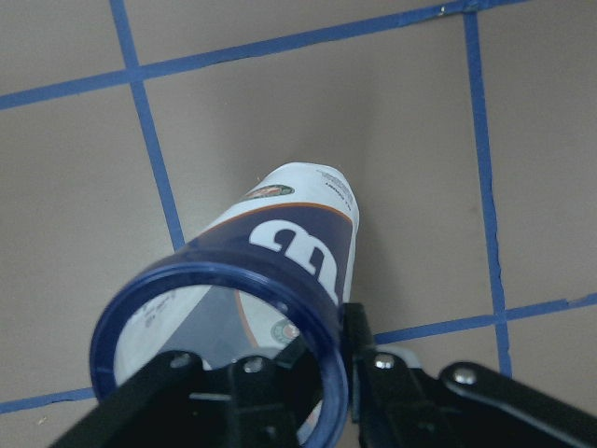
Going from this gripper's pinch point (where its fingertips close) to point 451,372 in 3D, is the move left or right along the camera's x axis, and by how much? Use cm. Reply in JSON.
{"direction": "right", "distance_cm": 2.5}

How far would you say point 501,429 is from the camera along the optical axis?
0.313 feet

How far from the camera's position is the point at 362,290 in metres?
0.348

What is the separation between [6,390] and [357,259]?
0.314m

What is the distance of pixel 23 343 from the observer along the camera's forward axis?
35.6 cm

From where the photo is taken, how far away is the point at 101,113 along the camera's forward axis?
319 millimetres

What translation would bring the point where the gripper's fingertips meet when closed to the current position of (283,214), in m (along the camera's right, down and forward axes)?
(-0.021, -0.042, 0.016)

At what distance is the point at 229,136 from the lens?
324mm

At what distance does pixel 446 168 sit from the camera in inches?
12.97

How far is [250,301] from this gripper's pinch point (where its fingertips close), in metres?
0.048

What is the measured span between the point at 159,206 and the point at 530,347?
0.320 m

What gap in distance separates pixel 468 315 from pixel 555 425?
28.0 cm

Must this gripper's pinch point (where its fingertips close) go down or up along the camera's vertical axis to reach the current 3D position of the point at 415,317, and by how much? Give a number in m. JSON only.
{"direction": "down", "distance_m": 0.039}

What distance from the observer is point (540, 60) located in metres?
0.315

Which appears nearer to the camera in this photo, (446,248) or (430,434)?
(430,434)

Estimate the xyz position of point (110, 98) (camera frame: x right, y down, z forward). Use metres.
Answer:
(-0.143, -0.090, 0.317)

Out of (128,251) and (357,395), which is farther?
(128,251)

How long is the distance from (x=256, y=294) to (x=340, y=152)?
0.712ft

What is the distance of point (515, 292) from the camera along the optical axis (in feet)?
1.147

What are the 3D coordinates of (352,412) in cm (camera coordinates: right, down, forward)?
(1.3, 5.5, 12.7)

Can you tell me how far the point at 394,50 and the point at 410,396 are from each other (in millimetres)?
272

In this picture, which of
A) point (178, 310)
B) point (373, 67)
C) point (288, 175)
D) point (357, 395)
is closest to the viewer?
point (357, 395)

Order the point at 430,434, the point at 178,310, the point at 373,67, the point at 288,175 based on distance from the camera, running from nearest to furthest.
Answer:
the point at 430,434 < the point at 178,310 < the point at 288,175 < the point at 373,67

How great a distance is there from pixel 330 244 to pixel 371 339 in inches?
2.04

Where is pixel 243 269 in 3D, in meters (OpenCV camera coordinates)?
(-0.018, 0.013, 0.125)

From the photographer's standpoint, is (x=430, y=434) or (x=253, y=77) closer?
(x=430, y=434)

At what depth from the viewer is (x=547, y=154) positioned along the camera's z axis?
32.8 cm
